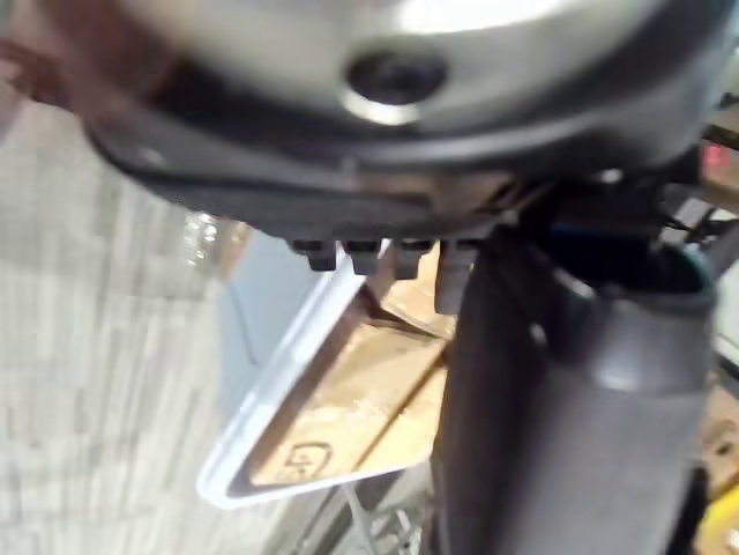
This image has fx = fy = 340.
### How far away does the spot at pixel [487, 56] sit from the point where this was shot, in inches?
1.6 in

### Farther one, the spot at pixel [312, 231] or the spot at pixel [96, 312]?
the spot at pixel [96, 312]

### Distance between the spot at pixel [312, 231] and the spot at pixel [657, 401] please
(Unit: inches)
2.8 in

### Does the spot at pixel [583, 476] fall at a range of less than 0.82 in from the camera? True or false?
false

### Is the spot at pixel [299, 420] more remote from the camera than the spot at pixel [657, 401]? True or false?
true

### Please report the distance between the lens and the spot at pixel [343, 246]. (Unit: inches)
4.5 in

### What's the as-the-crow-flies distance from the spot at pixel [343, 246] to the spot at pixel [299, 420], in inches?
11.1 in

